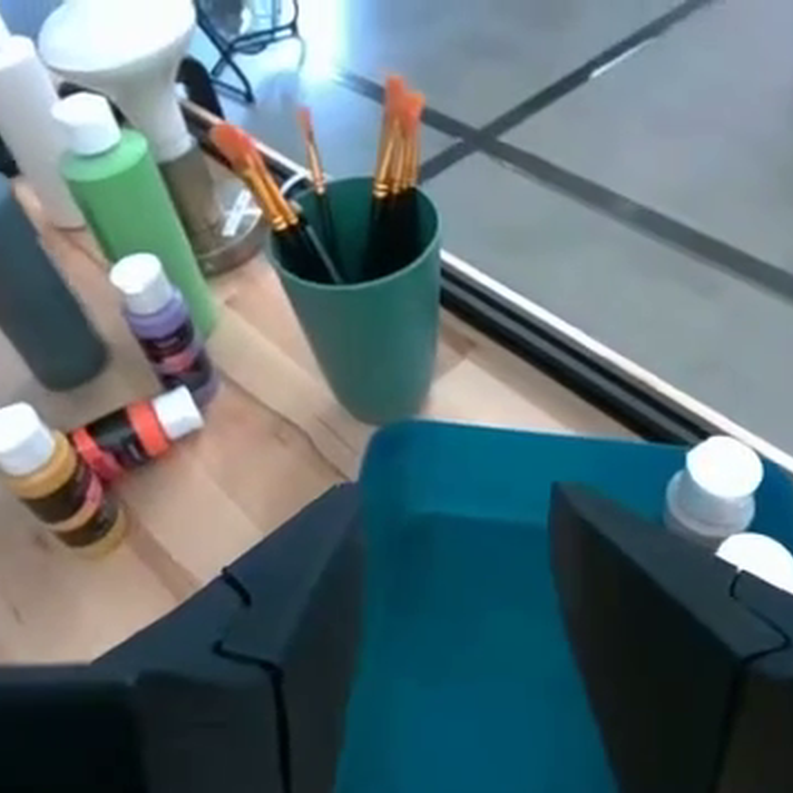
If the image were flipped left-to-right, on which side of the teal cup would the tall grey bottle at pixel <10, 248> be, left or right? right
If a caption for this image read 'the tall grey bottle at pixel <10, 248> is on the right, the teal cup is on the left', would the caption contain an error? yes
